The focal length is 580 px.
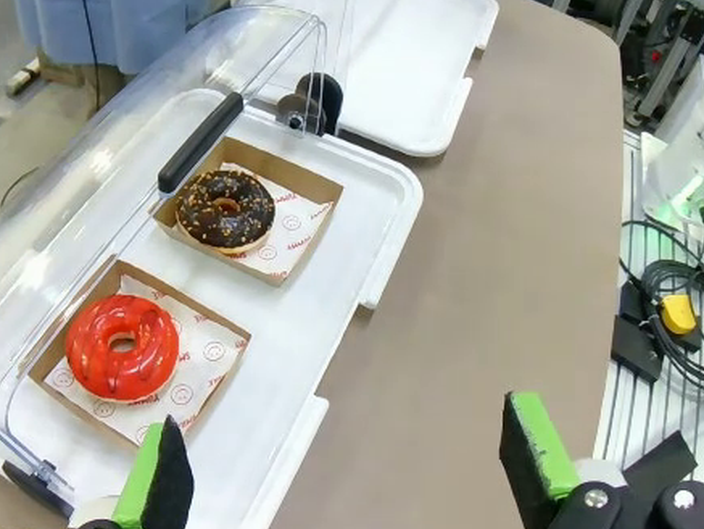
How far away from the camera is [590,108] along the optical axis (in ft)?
2.653

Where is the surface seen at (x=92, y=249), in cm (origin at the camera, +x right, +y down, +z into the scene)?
(-14.4, -0.8, 30.3)

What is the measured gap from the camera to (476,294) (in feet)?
1.884

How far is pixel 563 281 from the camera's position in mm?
605

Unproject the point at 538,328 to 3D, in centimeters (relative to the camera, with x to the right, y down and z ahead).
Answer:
(18.8, 6.4, 56.5)

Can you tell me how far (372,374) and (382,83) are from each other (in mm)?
395

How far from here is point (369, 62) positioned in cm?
74.8

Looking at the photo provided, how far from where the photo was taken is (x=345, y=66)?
0.649m

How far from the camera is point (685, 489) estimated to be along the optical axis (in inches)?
3.61

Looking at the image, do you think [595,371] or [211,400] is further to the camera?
[595,371]

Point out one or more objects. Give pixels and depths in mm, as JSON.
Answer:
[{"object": "chocolate donut", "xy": [227, 208], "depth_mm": 532}, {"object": "red donut", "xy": [120, 345], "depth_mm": 436}]

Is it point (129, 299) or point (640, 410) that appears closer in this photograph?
point (129, 299)

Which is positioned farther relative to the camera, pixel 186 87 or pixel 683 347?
pixel 683 347

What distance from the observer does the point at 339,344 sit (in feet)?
1.682

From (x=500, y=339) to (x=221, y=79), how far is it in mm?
347

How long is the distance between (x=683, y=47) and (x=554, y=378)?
2.075 metres

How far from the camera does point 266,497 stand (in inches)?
15.70

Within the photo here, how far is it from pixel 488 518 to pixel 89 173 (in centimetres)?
40.4
